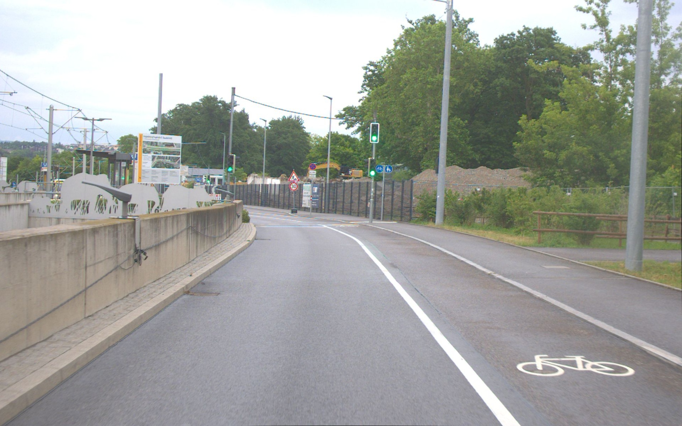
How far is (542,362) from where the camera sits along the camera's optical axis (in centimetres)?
1098

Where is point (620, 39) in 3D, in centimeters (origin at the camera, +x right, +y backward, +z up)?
(1377, -5942, 822)

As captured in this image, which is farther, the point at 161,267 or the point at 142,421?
the point at 161,267

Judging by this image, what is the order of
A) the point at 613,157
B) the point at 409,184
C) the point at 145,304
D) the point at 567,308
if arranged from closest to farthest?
the point at 145,304 < the point at 567,308 < the point at 613,157 < the point at 409,184

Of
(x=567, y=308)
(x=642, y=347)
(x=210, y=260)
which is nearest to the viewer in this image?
(x=642, y=347)

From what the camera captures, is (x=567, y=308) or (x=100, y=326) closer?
(x=100, y=326)

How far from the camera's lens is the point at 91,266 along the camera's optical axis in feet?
41.6

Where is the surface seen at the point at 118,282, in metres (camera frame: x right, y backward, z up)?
(-2.60, -14.35, -0.87)

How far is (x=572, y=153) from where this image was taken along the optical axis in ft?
188

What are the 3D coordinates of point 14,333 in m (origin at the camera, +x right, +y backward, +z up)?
(-2.58, -9.68, -0.99)

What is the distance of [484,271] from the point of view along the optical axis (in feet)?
75.3

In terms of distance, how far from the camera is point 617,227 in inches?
1522

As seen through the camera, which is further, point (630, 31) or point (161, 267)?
point (630, 31)

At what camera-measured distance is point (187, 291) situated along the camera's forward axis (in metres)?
17.1

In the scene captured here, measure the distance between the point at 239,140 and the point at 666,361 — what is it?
4897 cm

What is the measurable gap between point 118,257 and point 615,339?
5770mm

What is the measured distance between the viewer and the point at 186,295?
1694cm

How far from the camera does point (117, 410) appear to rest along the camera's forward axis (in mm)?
8352

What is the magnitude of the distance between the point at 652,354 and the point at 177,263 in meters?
10.00

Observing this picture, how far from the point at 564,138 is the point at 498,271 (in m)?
37.5

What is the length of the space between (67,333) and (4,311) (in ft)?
7.18

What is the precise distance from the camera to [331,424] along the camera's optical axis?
8.15m

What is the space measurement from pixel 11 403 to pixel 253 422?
1586 mm
